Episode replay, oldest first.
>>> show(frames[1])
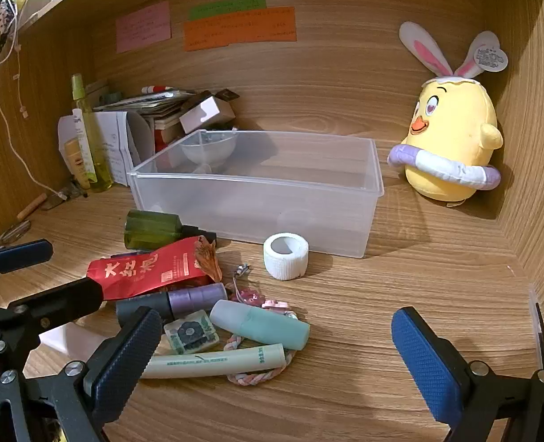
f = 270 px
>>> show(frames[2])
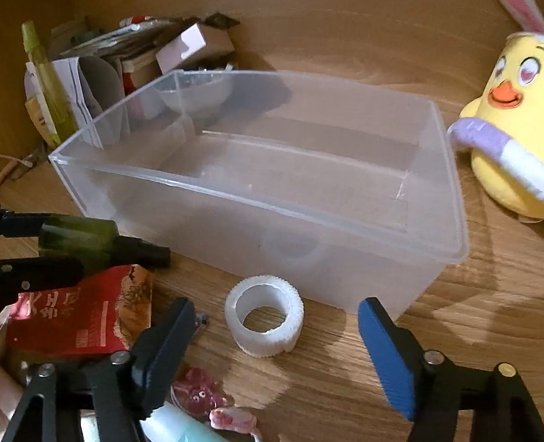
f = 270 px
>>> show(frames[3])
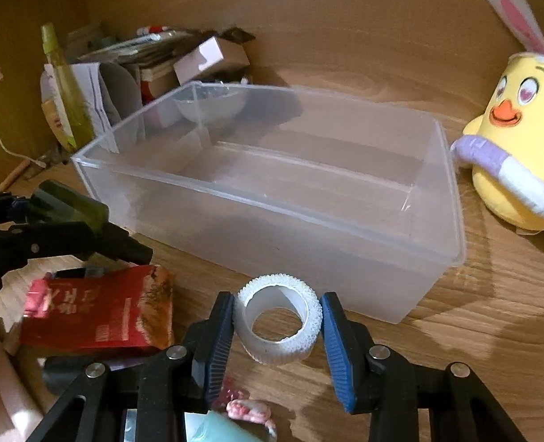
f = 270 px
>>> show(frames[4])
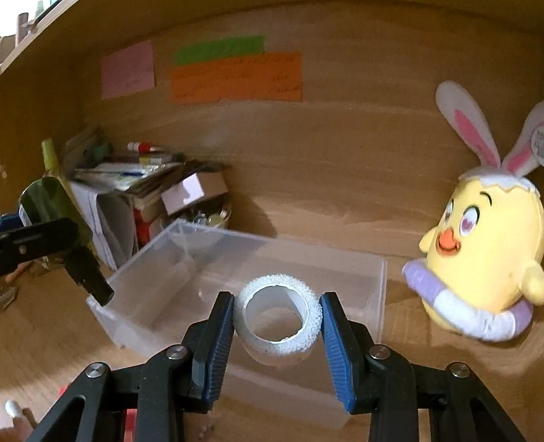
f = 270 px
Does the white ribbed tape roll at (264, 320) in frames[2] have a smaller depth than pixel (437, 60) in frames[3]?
Yes.
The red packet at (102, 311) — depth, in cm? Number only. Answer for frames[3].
13.8
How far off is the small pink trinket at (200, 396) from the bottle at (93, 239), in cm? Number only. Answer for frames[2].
11.3
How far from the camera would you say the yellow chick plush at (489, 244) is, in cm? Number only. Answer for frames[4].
18.4
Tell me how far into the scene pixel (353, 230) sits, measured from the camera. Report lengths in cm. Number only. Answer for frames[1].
23.7
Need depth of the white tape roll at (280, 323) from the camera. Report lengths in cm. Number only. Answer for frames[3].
15.7
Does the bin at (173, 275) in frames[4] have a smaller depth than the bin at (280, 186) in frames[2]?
No.
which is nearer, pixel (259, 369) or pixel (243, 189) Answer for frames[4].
pixel (259, 369)
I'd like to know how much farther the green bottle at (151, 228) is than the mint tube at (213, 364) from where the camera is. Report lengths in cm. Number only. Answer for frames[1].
9.8
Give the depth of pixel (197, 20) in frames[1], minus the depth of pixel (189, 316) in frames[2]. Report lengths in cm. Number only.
29.2
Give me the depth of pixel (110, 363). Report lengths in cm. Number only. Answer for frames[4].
23.4
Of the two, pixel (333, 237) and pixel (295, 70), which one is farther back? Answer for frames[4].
pixel (333, 237)
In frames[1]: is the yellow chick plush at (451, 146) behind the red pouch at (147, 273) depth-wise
Yes.
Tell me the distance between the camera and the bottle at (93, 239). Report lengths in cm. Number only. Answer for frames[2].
14.7
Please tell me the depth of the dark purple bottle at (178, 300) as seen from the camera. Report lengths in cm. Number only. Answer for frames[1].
19.0
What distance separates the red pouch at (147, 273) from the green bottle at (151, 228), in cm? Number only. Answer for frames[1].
4.7
